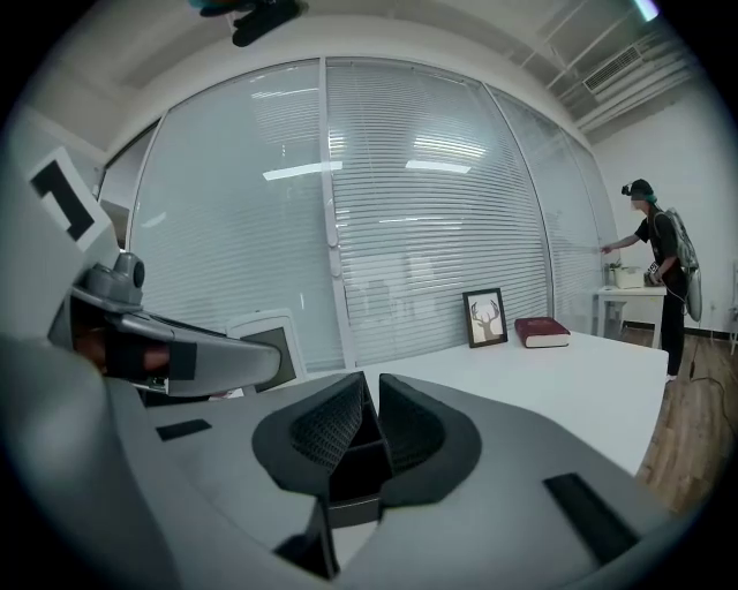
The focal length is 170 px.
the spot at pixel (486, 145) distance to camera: 64.6 cm
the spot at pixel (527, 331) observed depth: 48.8 cm
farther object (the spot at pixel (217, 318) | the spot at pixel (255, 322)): The spot at pixel (217, 318)
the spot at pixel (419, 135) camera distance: 60.5 cm
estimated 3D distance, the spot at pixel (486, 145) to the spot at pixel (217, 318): 146.6 cm
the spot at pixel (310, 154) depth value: 55.8 cm
